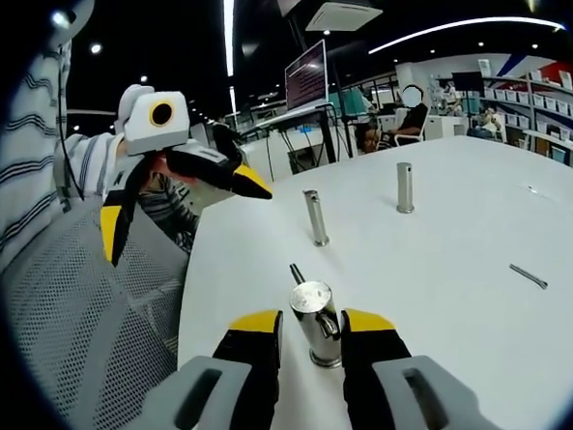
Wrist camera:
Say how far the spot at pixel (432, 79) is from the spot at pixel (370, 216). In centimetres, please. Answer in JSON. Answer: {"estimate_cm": 596.4}
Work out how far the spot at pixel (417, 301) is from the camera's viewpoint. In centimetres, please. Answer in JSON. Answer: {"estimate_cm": 12.3}
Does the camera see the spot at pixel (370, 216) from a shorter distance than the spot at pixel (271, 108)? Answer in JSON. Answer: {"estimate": true}
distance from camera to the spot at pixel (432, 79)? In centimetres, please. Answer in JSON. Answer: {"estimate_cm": 340.6}
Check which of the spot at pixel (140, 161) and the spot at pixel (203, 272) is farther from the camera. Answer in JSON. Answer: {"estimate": "spot at pixel (203, 272)"}
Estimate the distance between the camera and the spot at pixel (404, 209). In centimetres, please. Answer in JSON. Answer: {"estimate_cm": 23.8}
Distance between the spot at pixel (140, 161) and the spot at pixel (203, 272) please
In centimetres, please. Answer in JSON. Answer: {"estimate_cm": 15.3}
